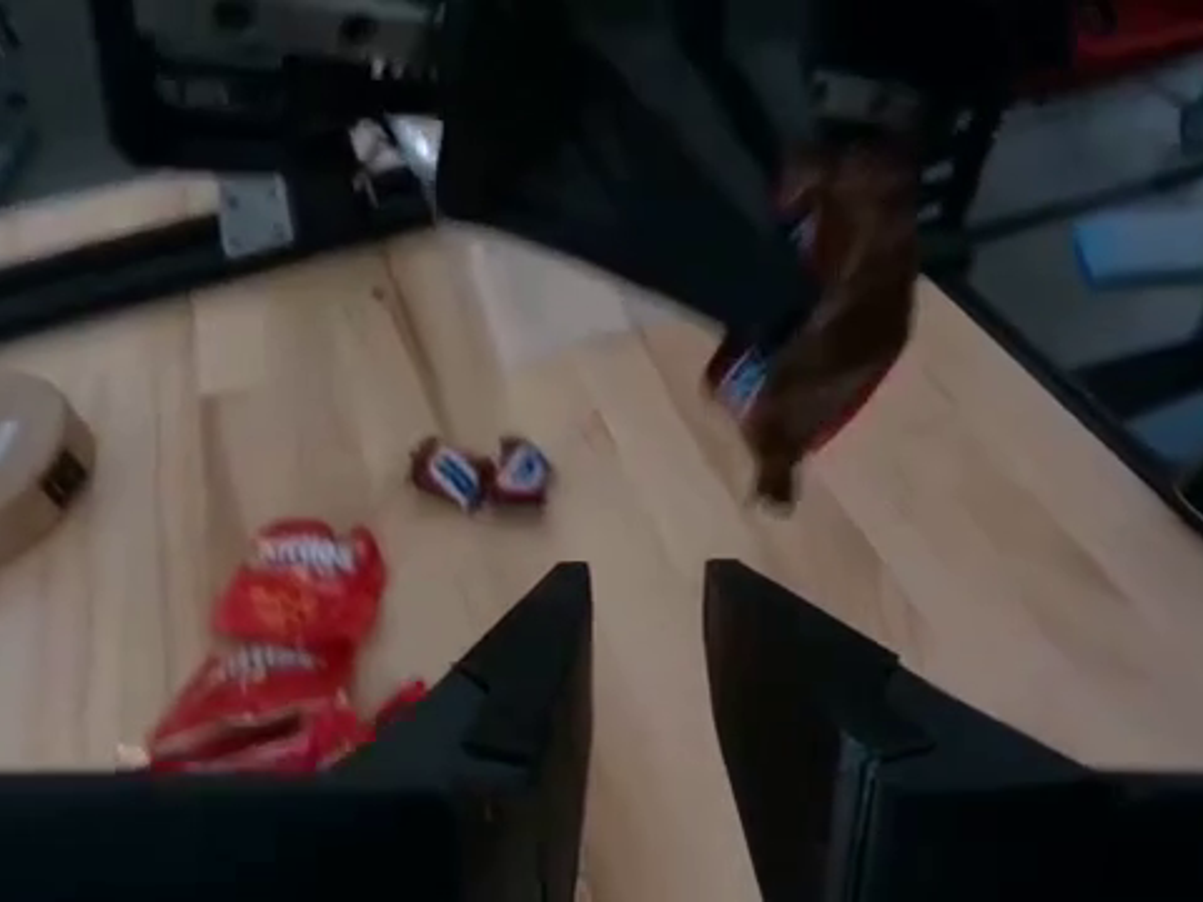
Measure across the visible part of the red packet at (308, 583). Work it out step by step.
True span ≈ 7.5 cm
Edges: (236, 575), (383, 592)
Span in the image = √((383 - 236)² + (592 - 575)²) = 148 px
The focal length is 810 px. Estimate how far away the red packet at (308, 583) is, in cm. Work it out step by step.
Depth = focal length × true span / span in the image = 810 × 7.5 / 148 = 41.0 cm
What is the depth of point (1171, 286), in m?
0.773
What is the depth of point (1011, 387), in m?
0.470
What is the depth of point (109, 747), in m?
0.370
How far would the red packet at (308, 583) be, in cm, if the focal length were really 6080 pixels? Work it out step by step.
Depth = focal length × true span / span in the image = 6080 × 7.5 / 148 = 308.1 cm
